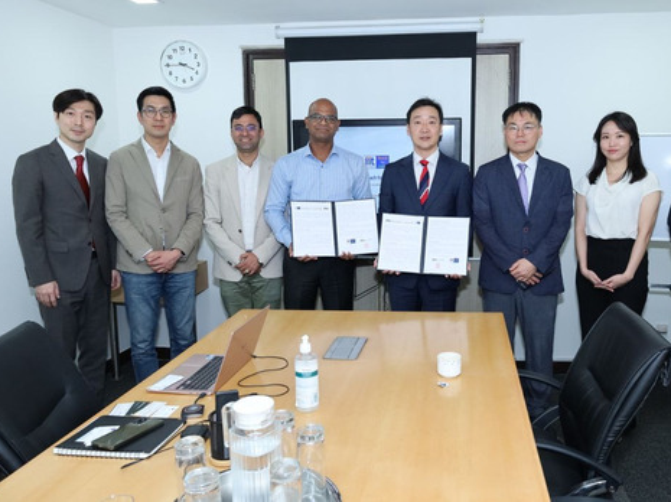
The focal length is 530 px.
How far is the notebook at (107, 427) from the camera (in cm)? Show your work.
Endpoints: (53, 452), (183, 423)
Real size ≈ 35.8 cm
Size in the image = √((183 - 53)² + (452 - 423)²) = 133 px
Depth = focal length × real size / size in the image = 530 × 35.8 / 133 = 142.7 cm
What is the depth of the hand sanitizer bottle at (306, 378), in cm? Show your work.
Endpoints: (305, 334), (307, 411)
Real size ≈ 23.4 cm
Size in the image = √((307 - 305)² + (411 - 334)²) = 77 px
Depth = focal length × real size / size in the image = 530 × 23.4 / 77 = 161.1 cm
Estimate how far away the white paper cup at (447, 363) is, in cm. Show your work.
Endpoints: (449, 351), (449, 378)
Real size ≈ 9.4 cm
Size in the image = 378 - 351 = 27 px
Depth = focal length × real size / size in the image = 530 × 9.4 / 27 = 184.5 cm
